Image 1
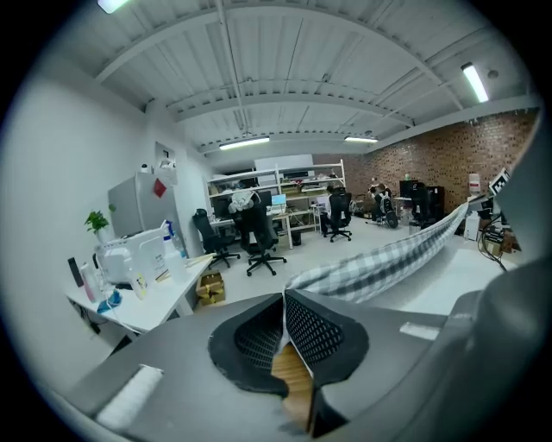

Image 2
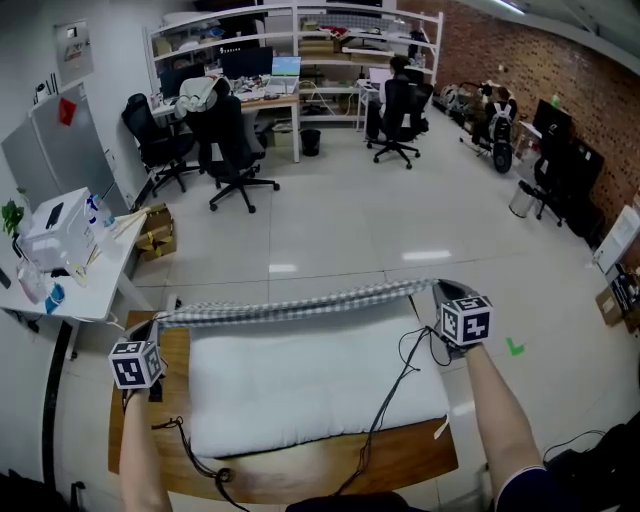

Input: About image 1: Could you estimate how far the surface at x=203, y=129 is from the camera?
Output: 2.20 m.
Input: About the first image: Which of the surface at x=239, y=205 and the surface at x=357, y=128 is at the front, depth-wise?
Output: The surface at x=239, y=205.
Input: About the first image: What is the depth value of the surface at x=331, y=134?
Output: 3.23 m.
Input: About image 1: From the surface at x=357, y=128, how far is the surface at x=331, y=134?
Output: 0.77 m.
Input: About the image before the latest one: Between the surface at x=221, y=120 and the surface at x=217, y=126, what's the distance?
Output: 0.23 m.
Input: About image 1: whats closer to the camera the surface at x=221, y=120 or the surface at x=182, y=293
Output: The surface at x=182, y=293.
